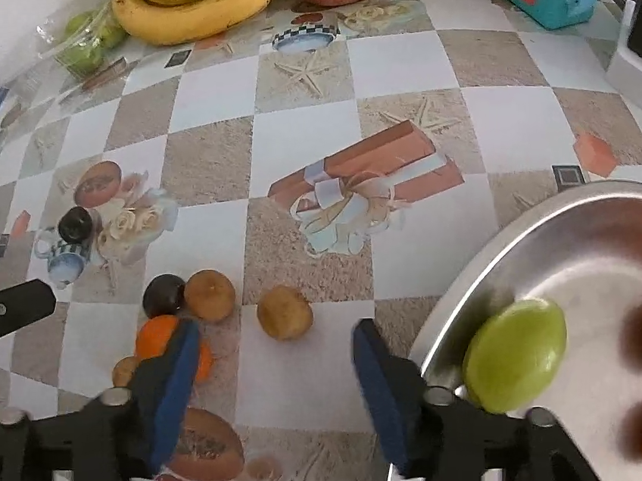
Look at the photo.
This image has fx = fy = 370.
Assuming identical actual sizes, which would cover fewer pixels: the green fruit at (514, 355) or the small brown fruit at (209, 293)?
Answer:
the small brown fruit
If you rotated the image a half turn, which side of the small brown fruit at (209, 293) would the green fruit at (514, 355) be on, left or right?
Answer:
left
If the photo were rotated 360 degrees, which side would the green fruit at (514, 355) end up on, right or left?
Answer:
right
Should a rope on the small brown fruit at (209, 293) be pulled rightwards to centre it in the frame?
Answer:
yes
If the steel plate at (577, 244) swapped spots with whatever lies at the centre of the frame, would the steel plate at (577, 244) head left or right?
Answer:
left
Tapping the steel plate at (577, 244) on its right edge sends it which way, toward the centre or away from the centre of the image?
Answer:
toward the centre
